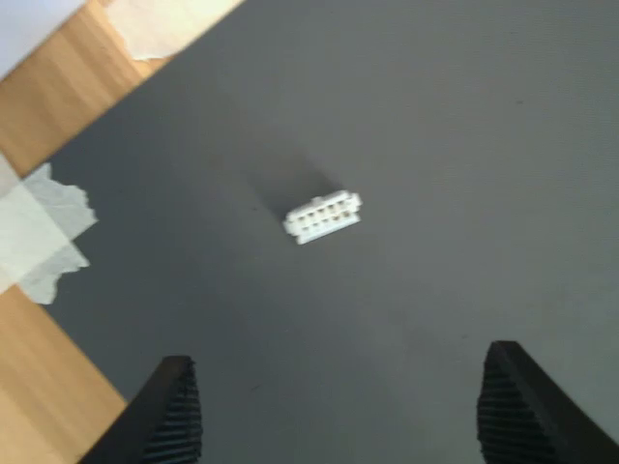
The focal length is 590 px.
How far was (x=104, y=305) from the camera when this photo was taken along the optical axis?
0.819 feet

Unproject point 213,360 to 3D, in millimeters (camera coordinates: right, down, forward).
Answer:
(-42, 56, 256)

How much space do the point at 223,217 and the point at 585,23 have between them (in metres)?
0.17

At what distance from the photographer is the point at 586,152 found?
0.25 meters

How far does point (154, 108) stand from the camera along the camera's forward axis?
235 millimetres

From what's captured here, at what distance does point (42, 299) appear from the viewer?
24.6cm

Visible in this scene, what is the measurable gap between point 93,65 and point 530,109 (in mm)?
176

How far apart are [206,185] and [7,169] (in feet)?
0.26

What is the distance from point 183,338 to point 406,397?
0.335 ft

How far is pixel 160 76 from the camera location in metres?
0.23

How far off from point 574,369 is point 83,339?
214 millimetres

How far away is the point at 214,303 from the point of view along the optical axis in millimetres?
252

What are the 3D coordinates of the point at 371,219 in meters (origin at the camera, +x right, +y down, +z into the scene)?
(0.026, -0.005, 0.248)

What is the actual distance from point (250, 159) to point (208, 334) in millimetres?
78

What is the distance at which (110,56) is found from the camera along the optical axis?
231mm

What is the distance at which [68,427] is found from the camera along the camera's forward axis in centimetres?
25.5

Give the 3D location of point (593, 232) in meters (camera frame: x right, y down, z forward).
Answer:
(0.121, 0.000, 0.253)

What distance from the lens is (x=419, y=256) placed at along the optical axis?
0.25m
